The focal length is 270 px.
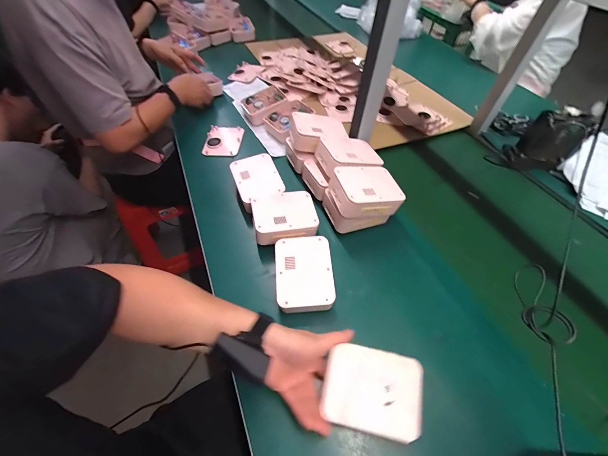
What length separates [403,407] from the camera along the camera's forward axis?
36.3cm

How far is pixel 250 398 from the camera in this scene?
0.431 metres

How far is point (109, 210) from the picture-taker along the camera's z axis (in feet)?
3.363

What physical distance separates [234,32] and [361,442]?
4.535 feet

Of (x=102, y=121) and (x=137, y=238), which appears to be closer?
(x=102, y=121)

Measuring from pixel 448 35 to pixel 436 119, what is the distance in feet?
2.692

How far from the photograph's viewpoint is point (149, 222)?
1.006 metres

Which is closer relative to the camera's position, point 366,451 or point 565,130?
point 366,451

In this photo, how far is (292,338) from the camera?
36.8 centimetres

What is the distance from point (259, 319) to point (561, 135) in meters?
0.869

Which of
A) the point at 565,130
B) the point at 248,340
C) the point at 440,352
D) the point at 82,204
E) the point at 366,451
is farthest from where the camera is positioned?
the point at 82,204

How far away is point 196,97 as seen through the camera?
833 millimetres

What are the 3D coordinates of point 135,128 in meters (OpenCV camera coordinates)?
(-0.408, -0.242, 0.665)

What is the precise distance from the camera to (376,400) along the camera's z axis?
1.184 feet

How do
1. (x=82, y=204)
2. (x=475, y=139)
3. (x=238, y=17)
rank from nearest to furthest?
(x=475, y=139) → (x=82, y=204) → (x=238, y=17)

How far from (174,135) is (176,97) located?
0.102 meters

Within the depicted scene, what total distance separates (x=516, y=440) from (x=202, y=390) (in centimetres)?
51.6

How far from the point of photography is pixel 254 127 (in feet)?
2.693

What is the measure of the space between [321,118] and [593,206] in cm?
68.0

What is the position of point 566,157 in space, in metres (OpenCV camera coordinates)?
(0.726, -0.194, 0.757)

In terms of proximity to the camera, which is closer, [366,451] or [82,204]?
[366,451]

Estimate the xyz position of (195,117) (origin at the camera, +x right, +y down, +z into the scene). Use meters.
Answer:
(-0.336, -0.343, 0.850)

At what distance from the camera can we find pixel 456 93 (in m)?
1.292
